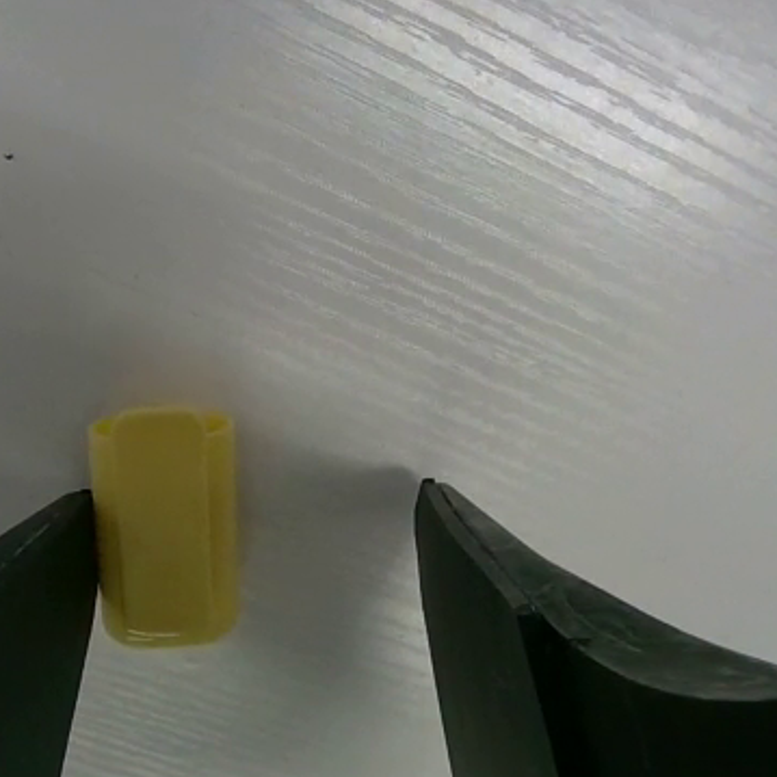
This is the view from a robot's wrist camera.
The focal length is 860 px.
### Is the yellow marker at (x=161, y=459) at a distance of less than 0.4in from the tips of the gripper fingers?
No

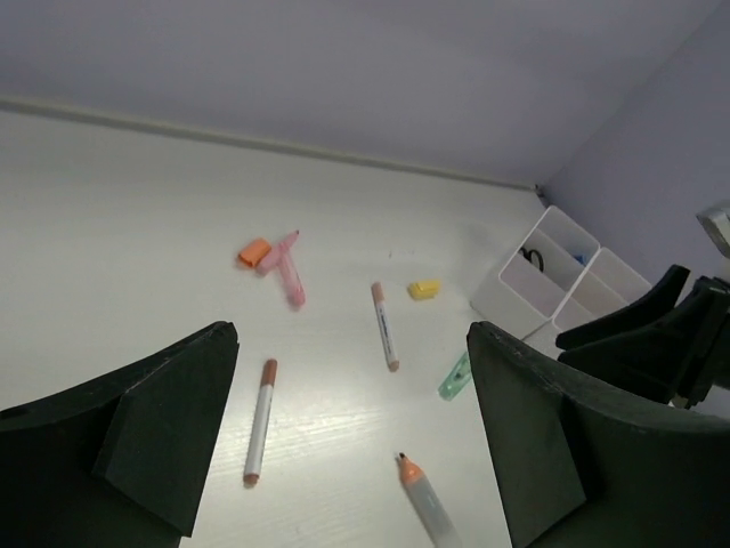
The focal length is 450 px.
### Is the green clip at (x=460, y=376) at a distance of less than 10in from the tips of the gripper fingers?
No

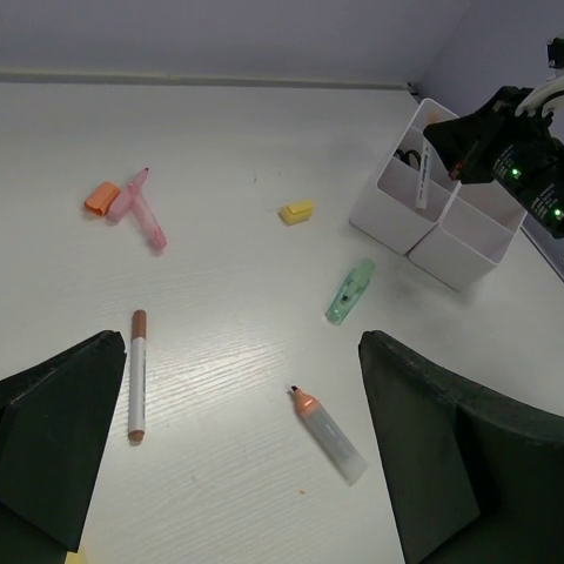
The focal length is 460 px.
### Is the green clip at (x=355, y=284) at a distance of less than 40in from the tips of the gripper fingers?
Yes

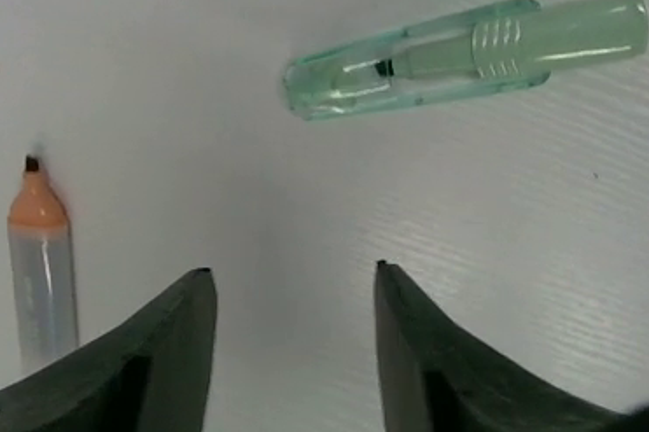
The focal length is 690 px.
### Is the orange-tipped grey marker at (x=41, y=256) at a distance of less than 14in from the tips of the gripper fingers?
Yes

